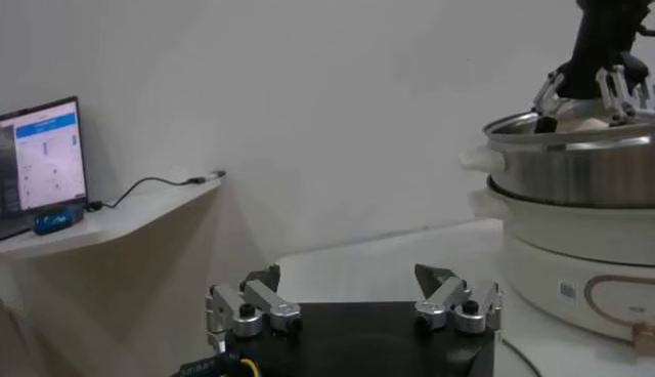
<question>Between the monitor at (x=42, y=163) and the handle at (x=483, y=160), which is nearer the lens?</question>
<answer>the handle</answer>
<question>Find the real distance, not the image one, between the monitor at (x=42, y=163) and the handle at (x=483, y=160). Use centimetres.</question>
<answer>about 89.1 centimetres</answer>
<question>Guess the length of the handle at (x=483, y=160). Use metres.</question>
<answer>about 0.054 metres</answer>
